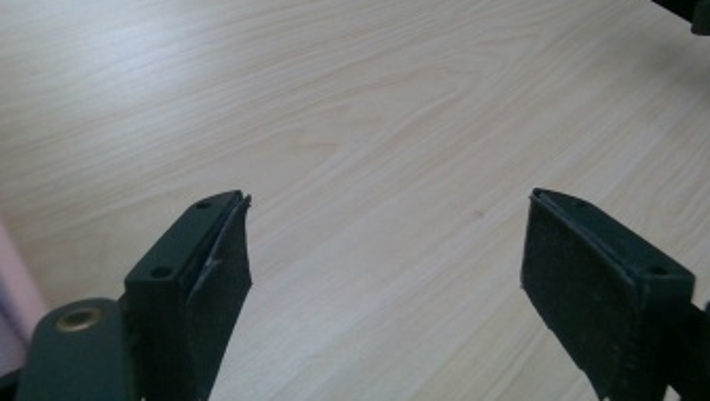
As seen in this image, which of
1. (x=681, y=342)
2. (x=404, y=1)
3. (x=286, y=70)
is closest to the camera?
(x=681, y=342)

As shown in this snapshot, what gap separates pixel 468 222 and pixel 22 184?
0.770ft

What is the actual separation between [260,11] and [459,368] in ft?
0.932

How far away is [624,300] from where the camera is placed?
70mm

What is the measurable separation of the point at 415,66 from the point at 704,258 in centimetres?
22.3

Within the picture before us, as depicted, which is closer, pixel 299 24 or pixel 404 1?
pixel 299 24

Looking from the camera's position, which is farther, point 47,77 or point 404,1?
point 404,1

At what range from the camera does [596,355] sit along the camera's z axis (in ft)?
0.253

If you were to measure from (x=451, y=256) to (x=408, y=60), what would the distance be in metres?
0.167

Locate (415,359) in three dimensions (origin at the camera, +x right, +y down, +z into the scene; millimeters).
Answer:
(27, 73, 211)

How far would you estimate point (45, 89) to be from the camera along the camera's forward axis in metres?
0.258

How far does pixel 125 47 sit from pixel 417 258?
0.231 meters

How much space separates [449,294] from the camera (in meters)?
0.233

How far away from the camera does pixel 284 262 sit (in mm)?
225

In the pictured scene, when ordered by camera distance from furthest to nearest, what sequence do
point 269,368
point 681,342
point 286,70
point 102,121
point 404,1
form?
point 404,1, point 286,70, point 102,121, point 269,368, point 681,342

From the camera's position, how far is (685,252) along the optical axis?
0.931 ft

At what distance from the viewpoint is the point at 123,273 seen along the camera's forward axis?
0.205 m

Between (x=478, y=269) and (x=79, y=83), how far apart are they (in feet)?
0.838

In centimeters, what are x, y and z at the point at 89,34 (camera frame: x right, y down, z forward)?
(-17.5, -11.0, 29.2)

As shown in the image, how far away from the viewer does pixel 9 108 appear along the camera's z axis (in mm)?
245

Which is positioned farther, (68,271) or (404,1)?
(404,1)

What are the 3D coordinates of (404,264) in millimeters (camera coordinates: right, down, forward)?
(25, 33, 238)

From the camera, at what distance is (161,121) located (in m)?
0.262
